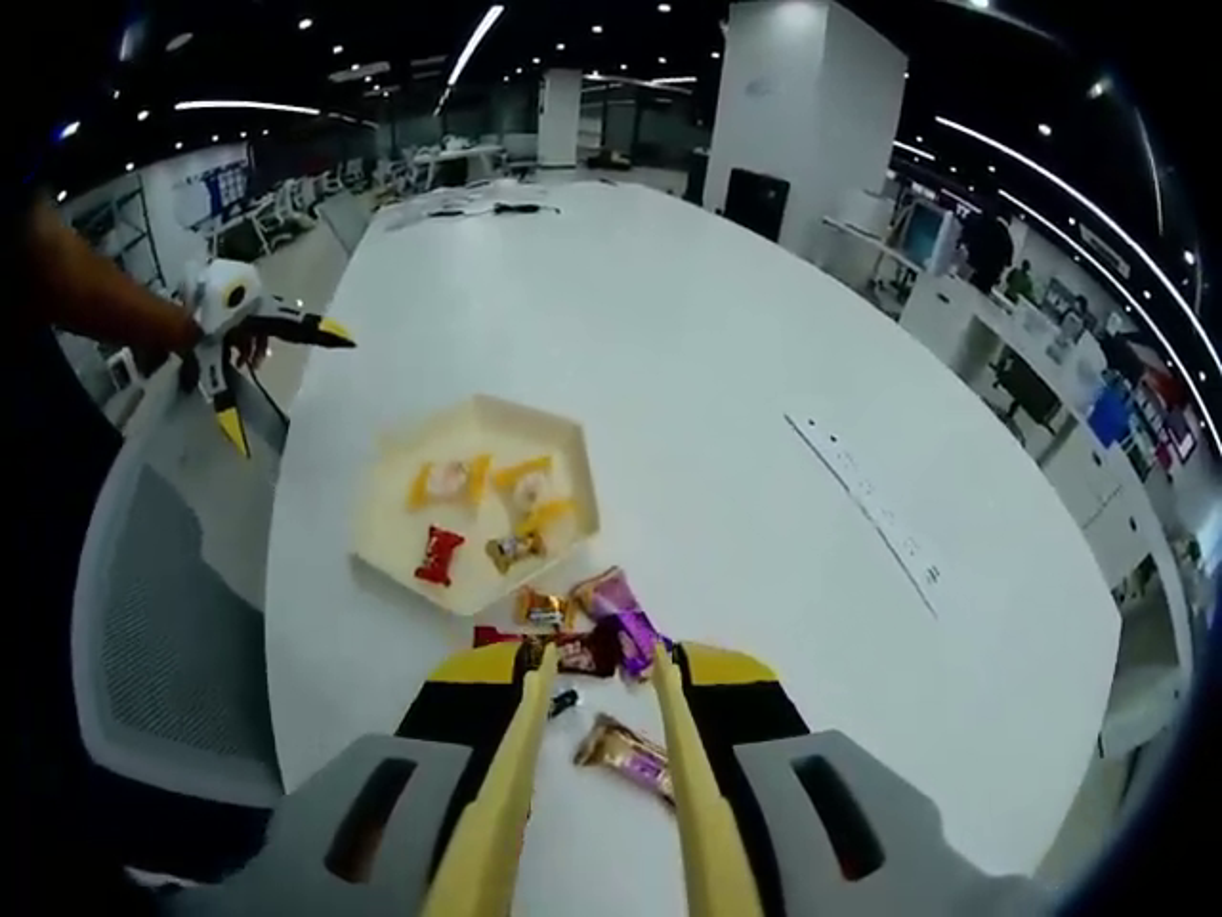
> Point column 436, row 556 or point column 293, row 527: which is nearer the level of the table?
point column 293, row 527
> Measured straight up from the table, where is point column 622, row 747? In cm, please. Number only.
1.8
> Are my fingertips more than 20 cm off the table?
no
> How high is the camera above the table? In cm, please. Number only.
28.0
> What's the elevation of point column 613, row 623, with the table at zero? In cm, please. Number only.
1.7
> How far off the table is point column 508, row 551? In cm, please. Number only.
1.9
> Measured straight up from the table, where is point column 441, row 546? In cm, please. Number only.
2.2
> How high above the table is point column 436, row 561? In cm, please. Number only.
2.0
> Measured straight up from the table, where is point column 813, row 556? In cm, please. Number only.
0.0
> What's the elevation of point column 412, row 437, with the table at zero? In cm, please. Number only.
2.4
